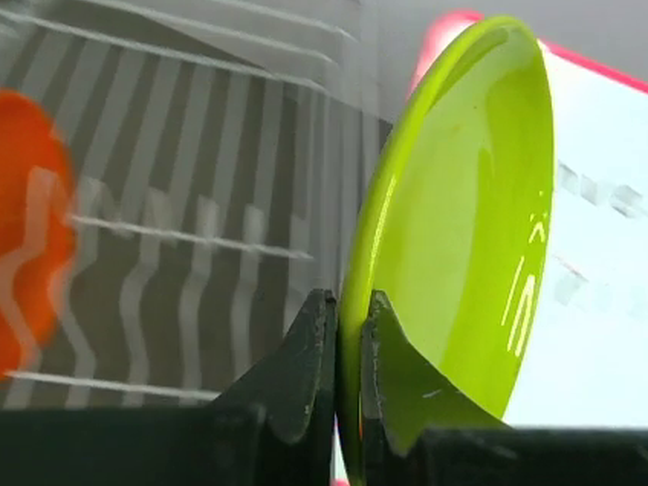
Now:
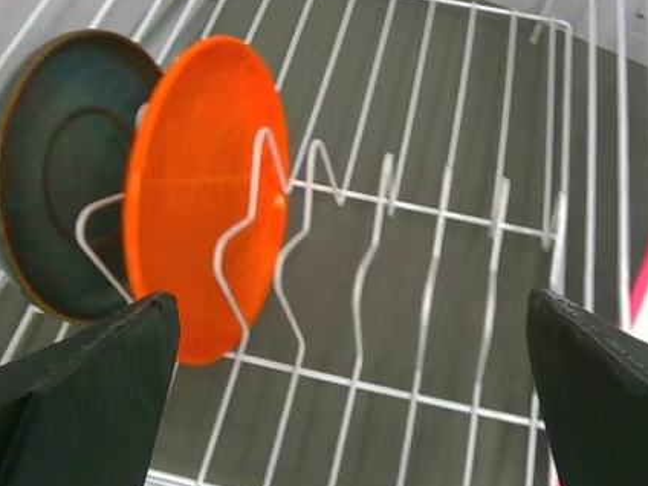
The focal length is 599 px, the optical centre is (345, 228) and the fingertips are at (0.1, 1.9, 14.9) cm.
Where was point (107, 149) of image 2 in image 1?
out of view
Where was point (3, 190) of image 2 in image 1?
out of view
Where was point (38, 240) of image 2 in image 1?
out of view
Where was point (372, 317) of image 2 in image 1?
[148, 330]
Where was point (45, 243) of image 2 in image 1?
out of view
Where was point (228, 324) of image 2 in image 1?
[9, 344]
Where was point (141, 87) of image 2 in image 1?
out of view
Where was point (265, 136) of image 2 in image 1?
[49, 179]
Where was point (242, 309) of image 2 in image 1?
[26, 330]
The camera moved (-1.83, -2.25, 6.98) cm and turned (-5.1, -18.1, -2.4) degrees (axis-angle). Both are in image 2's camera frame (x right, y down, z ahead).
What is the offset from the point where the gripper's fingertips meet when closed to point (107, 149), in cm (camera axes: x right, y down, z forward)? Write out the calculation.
In image 1: out of view, so can't triangulate
Estimated depth ≈ 28.6 cm
Right of the camera = (x − centre x) × depth / focal length = (107 − 345) × 28.6 / 599 = -11.4 cm
Down from the camera = (y − centre y) × depth / focal length = (149 − 228) × 28.6 / 599 = -3.8 cm
From the fingertips = (right, down, depth) − fingertips = (-11.4, -3.8, 28.6) − (0.1, 1.9, 14.9) = (-11.5, -5.7, 13.7) cm
Between the fingers? no
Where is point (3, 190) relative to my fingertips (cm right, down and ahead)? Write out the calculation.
In image 1: out of view, so can't triangulate
Estimated depth ≈ 23.2 cm
Right of the camera ≈ -13.4 cm
Down from the camera ≈ -1.5 cm
From the fingertips = (right, down, depth) − fingertips = (-13.4, -1.5, 23.2) − (0.1, 1.9, 14.9) = (-13.5, -3.4, 8.3) cm
Between the fingers? no
